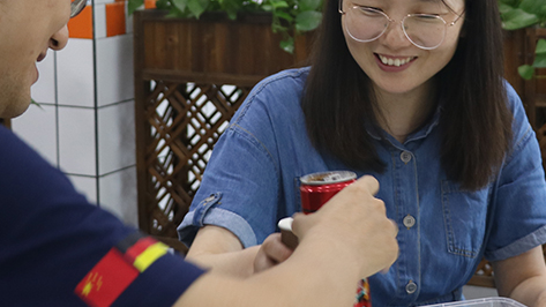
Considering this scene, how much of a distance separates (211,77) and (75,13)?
2.34 metres

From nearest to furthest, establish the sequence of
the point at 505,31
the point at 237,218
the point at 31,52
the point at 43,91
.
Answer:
the point at 31,52 → the point at 237,218 → the point at 505,31 → the point at 43,91

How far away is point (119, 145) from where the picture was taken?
11.7ft

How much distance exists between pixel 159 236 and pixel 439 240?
205 centimetres

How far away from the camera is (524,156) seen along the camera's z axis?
70.6 inches

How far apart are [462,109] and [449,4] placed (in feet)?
0.67

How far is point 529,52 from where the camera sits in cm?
298

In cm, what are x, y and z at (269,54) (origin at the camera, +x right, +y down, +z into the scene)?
(-1, -34, 330)

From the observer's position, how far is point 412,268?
170 cm

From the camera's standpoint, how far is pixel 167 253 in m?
0.74

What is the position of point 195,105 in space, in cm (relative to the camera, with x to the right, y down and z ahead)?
(-28, -18, 346)

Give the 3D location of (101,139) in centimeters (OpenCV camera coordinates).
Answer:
(-64, -5, 348)

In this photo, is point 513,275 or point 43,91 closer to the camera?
point 513,275

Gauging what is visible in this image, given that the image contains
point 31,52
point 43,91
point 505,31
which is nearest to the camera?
point 31,52

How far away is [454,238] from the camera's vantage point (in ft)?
5.66

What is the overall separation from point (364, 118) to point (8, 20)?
978mm

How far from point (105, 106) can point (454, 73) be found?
195 cm

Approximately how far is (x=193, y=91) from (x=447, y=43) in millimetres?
1931

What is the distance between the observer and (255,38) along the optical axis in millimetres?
3296

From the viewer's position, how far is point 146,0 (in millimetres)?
3561

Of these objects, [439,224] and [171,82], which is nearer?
[439,224]

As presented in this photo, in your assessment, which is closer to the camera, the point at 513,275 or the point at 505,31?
the point at 513,275

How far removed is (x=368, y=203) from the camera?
0.96 m
